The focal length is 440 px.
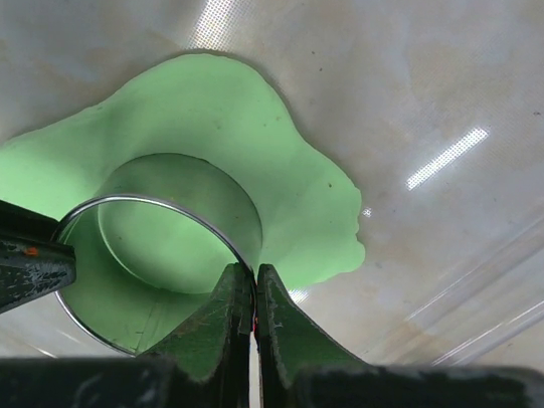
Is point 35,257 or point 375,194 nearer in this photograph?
point 35,257

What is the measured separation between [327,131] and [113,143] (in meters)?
0.078

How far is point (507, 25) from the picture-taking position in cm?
12.4

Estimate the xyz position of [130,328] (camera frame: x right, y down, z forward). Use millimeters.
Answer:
(-52, 46, 158)

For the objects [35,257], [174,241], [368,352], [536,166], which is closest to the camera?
[35,257]

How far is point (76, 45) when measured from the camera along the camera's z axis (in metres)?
0.147

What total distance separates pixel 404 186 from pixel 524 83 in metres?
0.047

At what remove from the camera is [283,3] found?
130 mm

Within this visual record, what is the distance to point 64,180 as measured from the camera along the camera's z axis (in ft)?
0.559

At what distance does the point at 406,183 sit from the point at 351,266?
41 millimetres

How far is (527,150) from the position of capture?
141mm

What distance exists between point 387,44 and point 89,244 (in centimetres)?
12.1

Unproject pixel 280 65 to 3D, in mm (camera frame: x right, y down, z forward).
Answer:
(3, -44, 139)

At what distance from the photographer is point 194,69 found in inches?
5.62

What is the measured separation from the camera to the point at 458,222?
0.157 m

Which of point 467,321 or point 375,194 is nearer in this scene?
point 375,194

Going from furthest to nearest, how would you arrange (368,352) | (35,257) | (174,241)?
1. (368,352)
2. (174,241)
3. (35,257)

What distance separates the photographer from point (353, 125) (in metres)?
0.146

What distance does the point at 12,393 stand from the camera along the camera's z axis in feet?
0.103

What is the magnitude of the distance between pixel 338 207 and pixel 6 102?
0.428ft

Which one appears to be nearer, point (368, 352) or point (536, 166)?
point (536, 166)

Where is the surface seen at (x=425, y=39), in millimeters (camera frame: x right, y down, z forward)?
(45, -49, 129)

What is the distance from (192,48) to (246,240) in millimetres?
65
